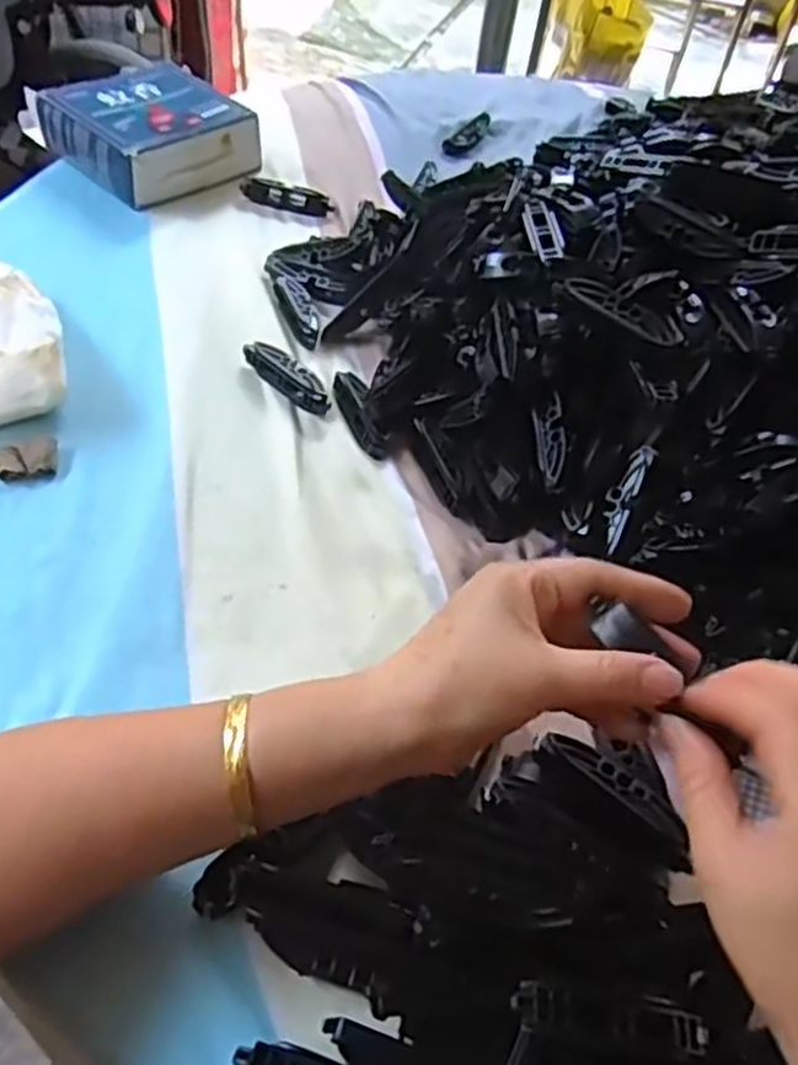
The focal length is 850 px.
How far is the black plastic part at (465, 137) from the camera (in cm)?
87.2
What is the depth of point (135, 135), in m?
0.733
